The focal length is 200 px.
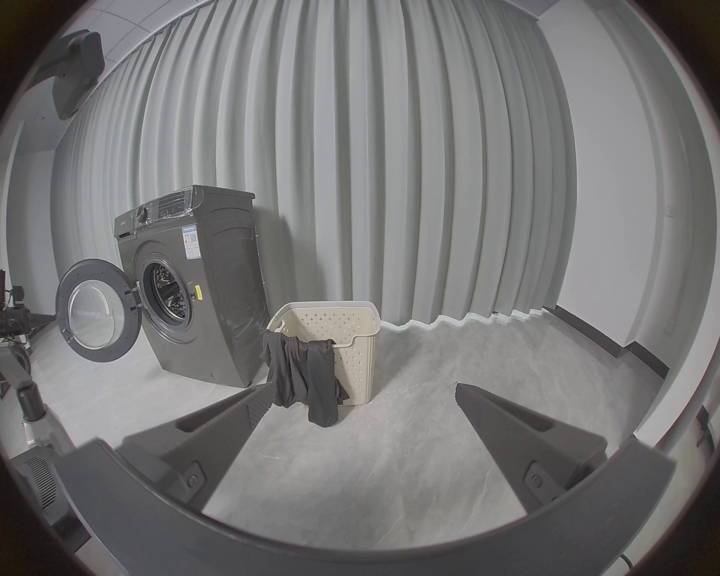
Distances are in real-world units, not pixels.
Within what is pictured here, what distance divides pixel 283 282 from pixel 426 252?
890 mm

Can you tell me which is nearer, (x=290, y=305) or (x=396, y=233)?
(x=290, y=305)

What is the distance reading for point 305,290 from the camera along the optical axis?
3.780 ft

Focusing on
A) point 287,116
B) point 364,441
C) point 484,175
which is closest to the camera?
point 364,441

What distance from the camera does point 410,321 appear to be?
132.0cm

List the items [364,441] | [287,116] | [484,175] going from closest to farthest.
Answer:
[364,441]
[287,116]
[484,175]

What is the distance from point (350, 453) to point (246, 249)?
91.4 centimetres

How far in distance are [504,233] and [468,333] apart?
2.247 feet

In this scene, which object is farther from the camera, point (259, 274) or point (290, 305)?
point (259, 274)

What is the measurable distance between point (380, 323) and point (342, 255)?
0.57 m

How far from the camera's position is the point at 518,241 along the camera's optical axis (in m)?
1.06

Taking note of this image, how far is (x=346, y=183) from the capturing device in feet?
3.18

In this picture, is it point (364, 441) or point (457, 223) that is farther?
point (457, 223)

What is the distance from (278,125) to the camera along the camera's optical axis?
84.1 centimetres

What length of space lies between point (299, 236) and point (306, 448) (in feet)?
3.23

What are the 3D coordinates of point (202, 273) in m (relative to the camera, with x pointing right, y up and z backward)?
(-0.537, 0.045, -0.545)

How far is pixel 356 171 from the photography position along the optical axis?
3.110 feet

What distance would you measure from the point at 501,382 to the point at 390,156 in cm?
127.8

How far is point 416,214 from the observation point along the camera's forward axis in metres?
1.04

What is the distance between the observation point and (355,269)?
3.768 ft

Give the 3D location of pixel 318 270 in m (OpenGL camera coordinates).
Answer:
(-0.254, 0.104, -1.170)

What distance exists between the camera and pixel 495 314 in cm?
131.7

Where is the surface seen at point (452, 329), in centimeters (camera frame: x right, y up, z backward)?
(61.7, -28.1, -121.7)
